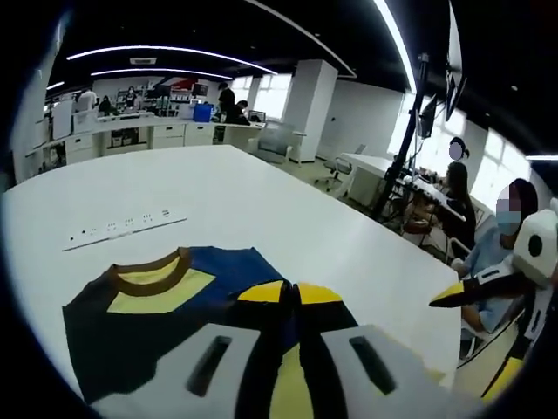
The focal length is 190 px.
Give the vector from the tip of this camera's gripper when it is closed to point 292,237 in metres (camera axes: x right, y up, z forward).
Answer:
(0.012, -0.009, 0.229)

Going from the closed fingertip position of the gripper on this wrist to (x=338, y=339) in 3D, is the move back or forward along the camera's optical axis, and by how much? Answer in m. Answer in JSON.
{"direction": "back", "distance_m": 0.069}

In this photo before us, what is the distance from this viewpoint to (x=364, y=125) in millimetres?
3835

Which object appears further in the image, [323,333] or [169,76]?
[169,76]

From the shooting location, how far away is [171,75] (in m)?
3.879

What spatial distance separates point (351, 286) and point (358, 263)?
0.069 metres

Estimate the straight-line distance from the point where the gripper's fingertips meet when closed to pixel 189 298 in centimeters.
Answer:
14.4

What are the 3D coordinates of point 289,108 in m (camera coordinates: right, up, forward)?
(0.060, 2.344, 3.973)

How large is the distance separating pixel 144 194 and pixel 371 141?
14.558ft

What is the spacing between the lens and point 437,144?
2.796 meters

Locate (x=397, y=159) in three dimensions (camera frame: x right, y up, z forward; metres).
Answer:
(0.461, 0.199, 0.658)

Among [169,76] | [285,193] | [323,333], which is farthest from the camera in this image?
[169,76]

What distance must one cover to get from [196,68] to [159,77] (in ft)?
4.143

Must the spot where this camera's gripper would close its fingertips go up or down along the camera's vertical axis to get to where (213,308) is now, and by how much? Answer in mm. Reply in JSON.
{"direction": "down", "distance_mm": 70}

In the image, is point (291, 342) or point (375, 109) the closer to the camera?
point (291, 342)

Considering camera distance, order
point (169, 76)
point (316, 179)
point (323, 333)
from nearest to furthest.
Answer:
1. point (323, 333)
2. point (316, 179)
3. point (169, 76)

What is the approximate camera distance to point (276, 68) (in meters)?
4.268

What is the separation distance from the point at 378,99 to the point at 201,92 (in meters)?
4.729

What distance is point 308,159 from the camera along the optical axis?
434.4 cm

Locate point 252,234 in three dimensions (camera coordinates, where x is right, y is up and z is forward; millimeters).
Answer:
(-65, -51, 335)

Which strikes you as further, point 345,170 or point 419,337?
point 345,170

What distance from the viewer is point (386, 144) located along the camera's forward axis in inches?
142.54

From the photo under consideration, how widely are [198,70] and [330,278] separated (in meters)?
6.727

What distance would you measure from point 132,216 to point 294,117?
426.2cm

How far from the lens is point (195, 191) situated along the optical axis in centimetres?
42.1

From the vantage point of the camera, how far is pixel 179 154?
644 millimetres

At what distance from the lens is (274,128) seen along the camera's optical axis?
8.719 ft
